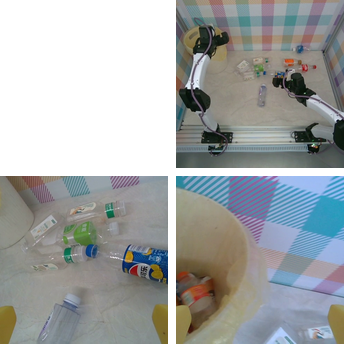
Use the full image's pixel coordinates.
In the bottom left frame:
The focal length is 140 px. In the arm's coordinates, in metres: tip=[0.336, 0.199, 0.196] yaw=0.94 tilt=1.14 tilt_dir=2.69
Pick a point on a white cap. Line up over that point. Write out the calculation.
White cap: pixel (72, 300)
Where the gripper would land: (124, 342)
Gap right in the image: about -0.080 m
Gap up in the image: about 0.070 m
Image right, in the arm's axes = (cos(yaw), sin(yaw)) = (cos(0.94), sin(0.94)) = (0.590, 0.808)
Image up, in the arm's axes = (-sin(yaw), cos(yaw)) = (-0.808, 0.590)
Move = gap right * image right + gap up * image up = -0.080 * (0.590, 0.808) + 0.070 * (-0.808, 0.590) = (-0.104, -0.023) m
New position = tip + move = (0.336, 0.199) + (-0.104, -0.023) = (0.232, 0.176) m
Length of the move = sqrt((-0.104)^2 + (-0.023)^2) = 0.107 m
Lined up before the move (within 0.02 m)? 0.107 >= 0.02, so no
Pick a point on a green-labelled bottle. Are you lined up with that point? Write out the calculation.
Green-labelled bottle: pixel (79, 233)
Where the gripper would land: (124, 342)
Gap right in the image: about -0.056 m
Gap up in the image: about 0.226 m
Image right, in the arm's axes = (cos(yaw), sin(yaw)) = (cos(0.94), sin(0.94)) = (0.590, 0.808)
Image up, in the arm's axes = (-sin(yaw), cos(yaw)) = (-0.808, 0.590)
Move = gap right * image right + gap up * image up = -0.056 * (0.590, 0.808) + 0.226 * (-0.808, 0.590) = (-0.216, 0.088) m
New position = tip + move = (0.336, 0.199) + (-0.216, 0.088) = (0.120, 0.287) m
Length of the move = sqrt((-0.216)^2 + 0.088^2) = 0.233 m
Lined up (within 0.02 m)? 0.233 >= 0.02, so no
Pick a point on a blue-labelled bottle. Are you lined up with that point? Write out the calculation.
Blue-labelled bottle: pixel (149, 263)
Where the gripper would land: (124, 342)
Gap right in the image: about 0.069 m
Gap up in the image: about 0.102 m
Image right, in the arm's axes = (cos(yaw), sin(yaw)) = (cos(0.94), sin(0.94)) = (0.590, 0.808)
Image up, in the arm's axes = (-sin(yaw), cos(yaw)) = (-0.808, 0.590)
Move = gap right * image right + gap up * image up = 0.069 * (0.590, 0.808) + 0.102 * (-0.808, 0.590) = (-0.042, 0.116) m
New position = tip + move = (0.336, 0.199) + (-0.042, 0.116) = (0.294, 0.315) m
Length of the move = sqrt((-0.042)^2 + 0.116^2) = 0.123 m
Lined up (within 0.02 m)? 0.123 >= 0.02, so no
